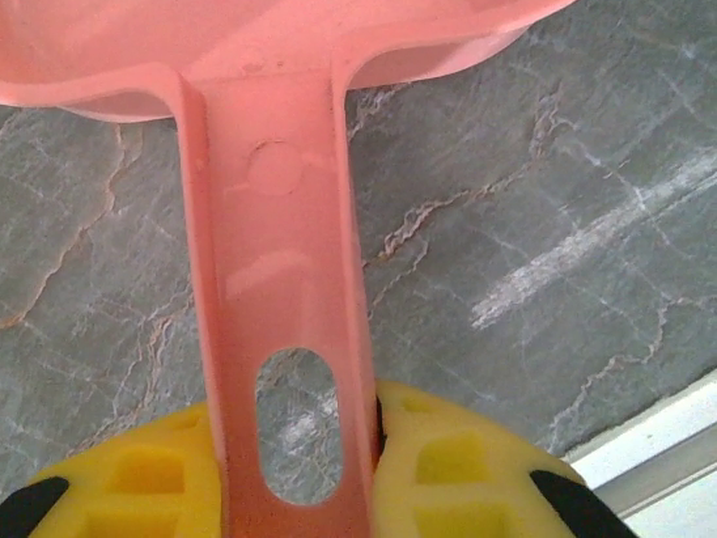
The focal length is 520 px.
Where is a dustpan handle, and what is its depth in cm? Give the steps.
Location: (276, 270)
Endpoints: (199, 319), (362, 302)
Size in the image = sqrt((362 - 199)^2 + (319 - 302)^2) = 164 px
Real size ≈ 2.5 cm
Depth = focal length * real size / size in the image = 520 * 2.5 / 164 = 7.9 cm
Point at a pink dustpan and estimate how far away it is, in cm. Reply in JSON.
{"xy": [236, 21], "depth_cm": 11.7}
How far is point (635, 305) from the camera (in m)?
0.118
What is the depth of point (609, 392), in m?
0.121
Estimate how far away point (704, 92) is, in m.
0.111
